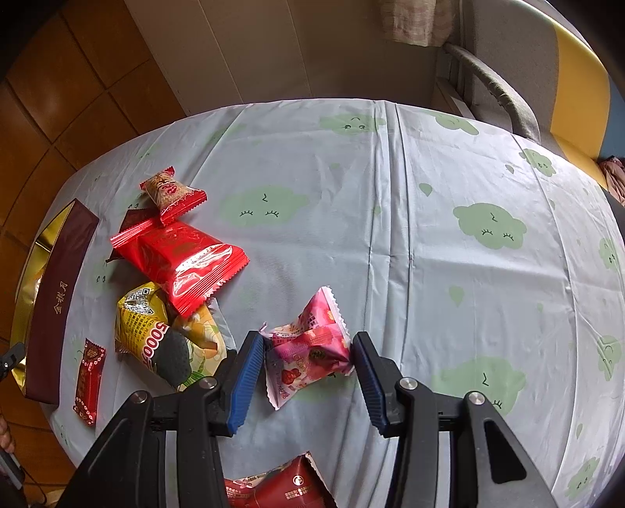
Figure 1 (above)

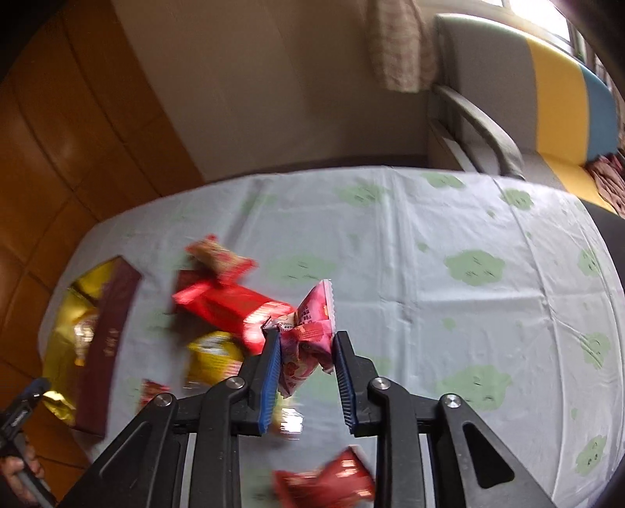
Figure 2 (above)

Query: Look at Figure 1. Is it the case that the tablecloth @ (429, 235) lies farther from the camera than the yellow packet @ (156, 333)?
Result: yes
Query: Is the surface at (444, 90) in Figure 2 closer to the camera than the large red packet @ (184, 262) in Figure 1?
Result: no
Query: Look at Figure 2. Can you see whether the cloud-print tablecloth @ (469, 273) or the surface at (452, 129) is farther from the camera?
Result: the surface at (452, 129)
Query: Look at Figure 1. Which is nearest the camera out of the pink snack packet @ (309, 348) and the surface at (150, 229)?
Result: the pink snack packet @ (309, 348)
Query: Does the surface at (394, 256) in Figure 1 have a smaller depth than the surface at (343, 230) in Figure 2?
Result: yes
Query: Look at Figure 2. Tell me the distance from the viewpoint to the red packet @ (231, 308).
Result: around 20.1cm
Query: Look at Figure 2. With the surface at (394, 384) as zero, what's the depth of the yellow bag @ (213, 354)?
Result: around 10.3cm
